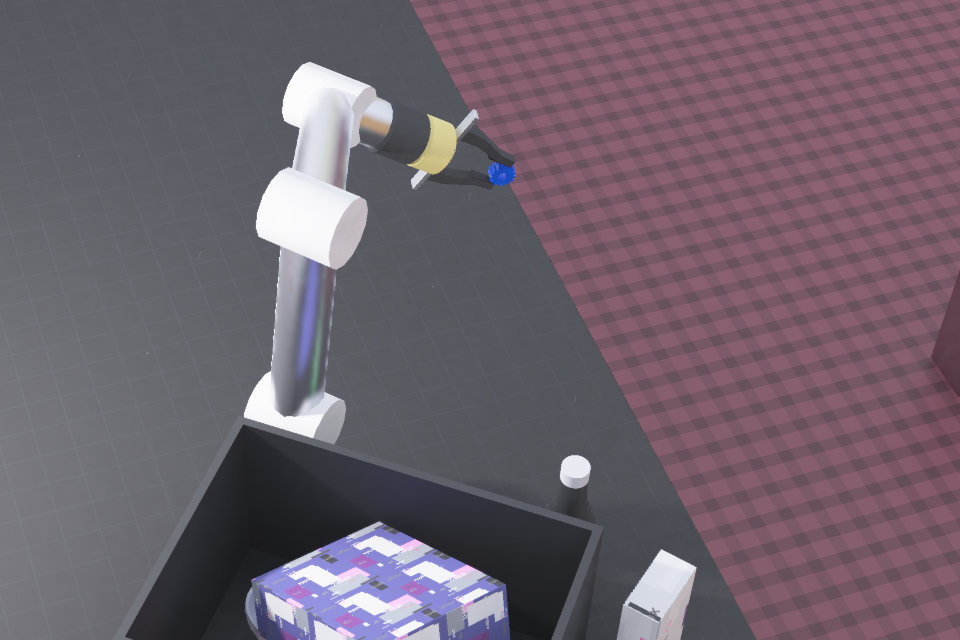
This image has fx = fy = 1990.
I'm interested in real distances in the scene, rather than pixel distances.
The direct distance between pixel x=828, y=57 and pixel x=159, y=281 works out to seven feet.
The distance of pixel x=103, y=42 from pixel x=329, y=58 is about one foot.
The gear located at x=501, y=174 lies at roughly eight feet from the camera.
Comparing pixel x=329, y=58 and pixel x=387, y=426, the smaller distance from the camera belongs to pixel x=387, y=426.
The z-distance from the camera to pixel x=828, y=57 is fourteen feet.
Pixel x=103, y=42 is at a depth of nine feet.
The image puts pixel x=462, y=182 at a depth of eight feet.
